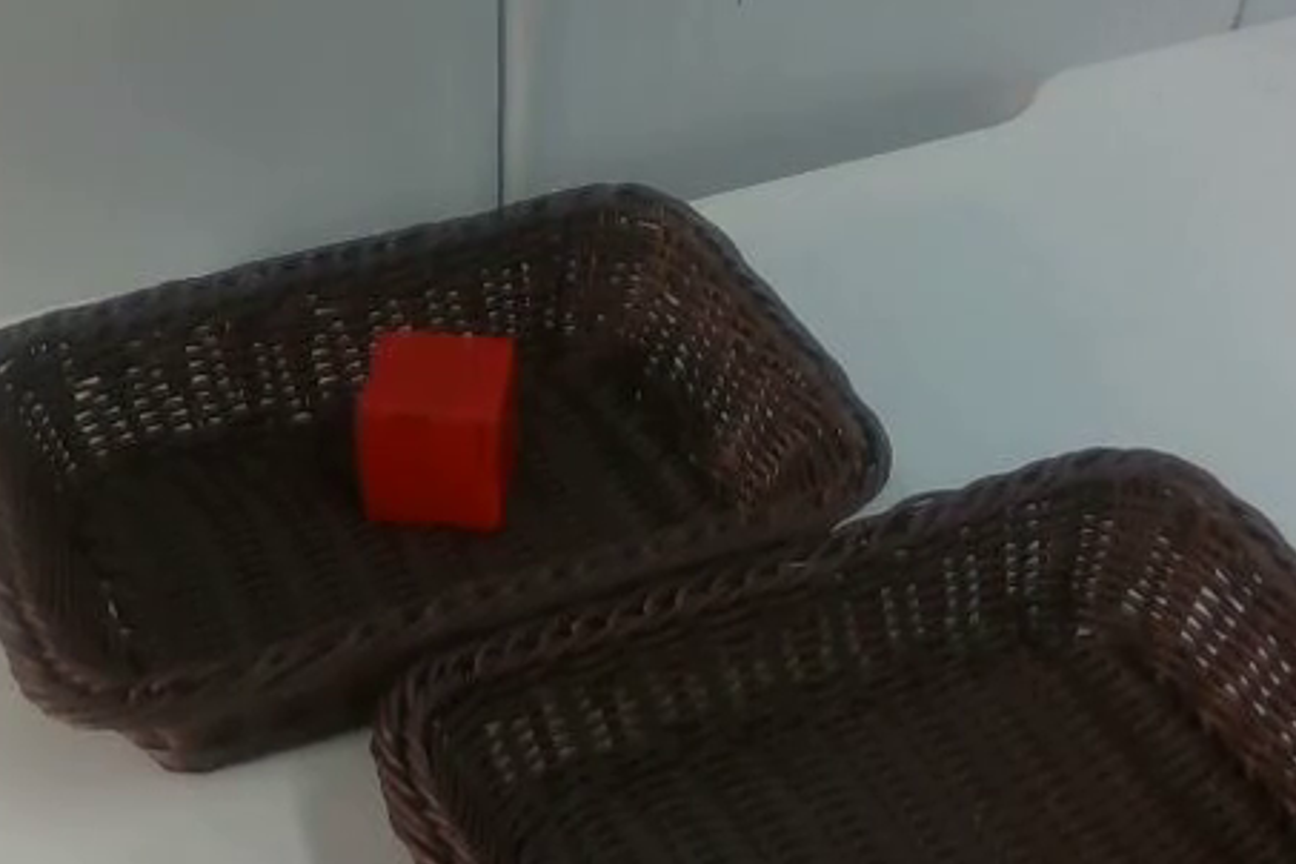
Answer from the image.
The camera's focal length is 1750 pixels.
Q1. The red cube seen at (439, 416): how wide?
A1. The red cube seen at (439, 416): about 5.2 centimetres.

